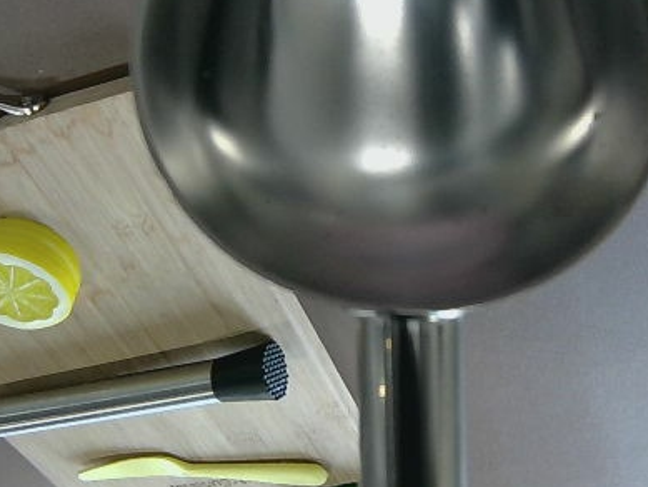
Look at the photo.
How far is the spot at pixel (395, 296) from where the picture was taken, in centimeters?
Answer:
11.1 centimeters
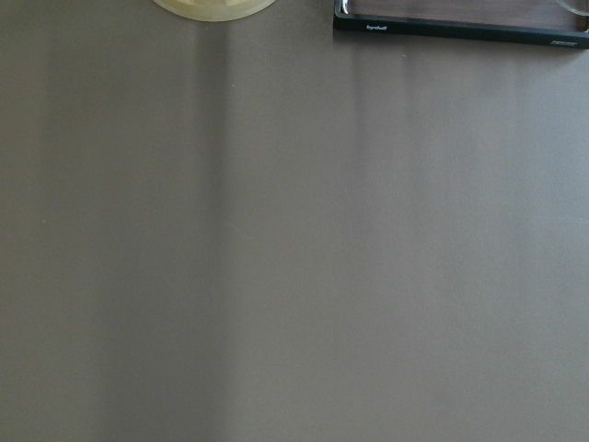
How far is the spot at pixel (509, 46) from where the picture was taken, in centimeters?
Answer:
32.3 centimeters
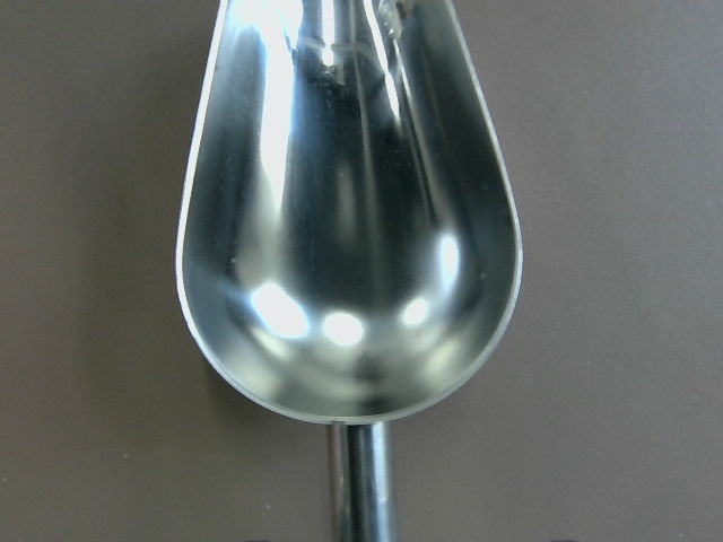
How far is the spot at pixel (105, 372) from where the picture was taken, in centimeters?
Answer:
19.2 centimeters
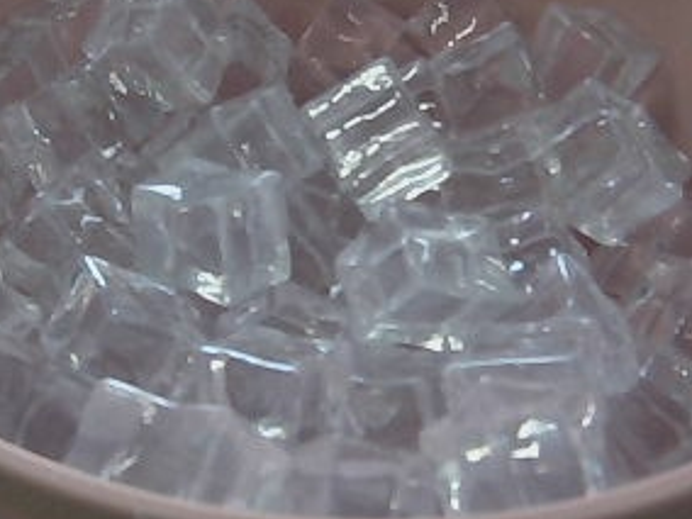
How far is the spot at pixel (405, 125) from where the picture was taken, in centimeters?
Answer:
24.6 centimeters
